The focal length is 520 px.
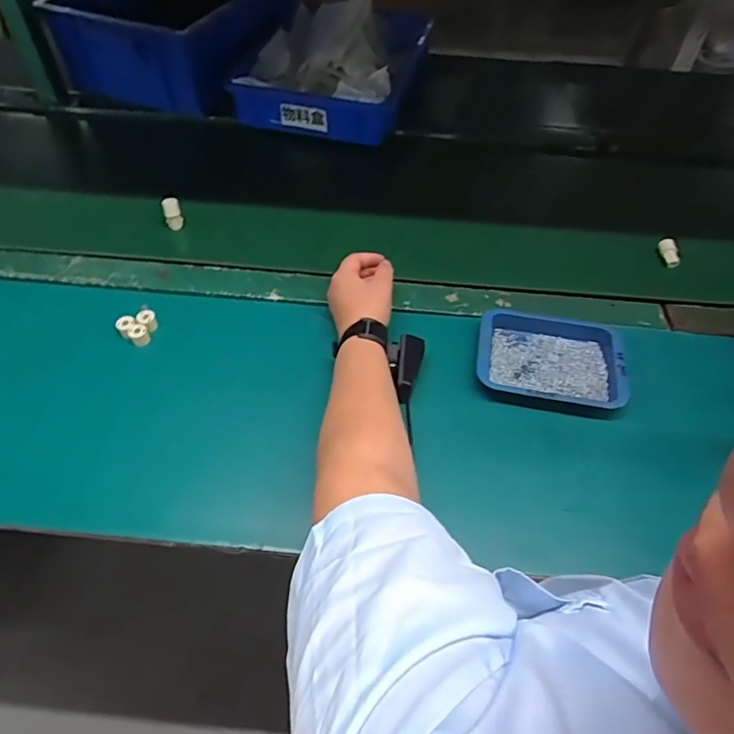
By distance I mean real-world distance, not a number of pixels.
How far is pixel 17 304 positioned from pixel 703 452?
813 mm

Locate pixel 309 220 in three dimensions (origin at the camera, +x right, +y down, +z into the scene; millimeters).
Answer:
(-86, -220, 786)

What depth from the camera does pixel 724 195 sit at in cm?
94.8

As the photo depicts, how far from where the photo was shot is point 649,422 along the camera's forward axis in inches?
21.71

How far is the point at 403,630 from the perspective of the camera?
8.03 inches

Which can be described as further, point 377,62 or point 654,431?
point 377,62

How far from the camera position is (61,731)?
37.90 inches

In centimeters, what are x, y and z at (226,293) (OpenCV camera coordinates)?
(-17.7, -9.2, 65.9)

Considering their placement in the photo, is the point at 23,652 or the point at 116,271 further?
the point at 23,652

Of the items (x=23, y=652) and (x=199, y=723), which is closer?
(x=199, y=723)

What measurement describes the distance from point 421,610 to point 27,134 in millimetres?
1165

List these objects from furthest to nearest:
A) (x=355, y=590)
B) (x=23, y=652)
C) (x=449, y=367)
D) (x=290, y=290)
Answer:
(x=23, y=652) → (x=290, y=290) → (x=449, y=367) → (x=355, y=590)

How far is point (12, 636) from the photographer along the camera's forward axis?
110.0cm

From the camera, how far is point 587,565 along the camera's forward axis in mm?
453

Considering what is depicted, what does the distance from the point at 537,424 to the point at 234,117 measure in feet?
2.40

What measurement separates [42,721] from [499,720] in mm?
1183

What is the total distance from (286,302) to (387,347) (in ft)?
0.55

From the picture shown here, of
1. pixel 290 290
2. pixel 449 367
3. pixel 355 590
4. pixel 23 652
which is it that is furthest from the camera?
pixel 23 652

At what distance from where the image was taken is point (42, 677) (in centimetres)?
102.4

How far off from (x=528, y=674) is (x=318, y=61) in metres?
0.98

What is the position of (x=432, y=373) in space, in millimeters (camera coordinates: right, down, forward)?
(73, 7, 584)

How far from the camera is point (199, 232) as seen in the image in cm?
78.3

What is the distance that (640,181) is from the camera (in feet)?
3.01
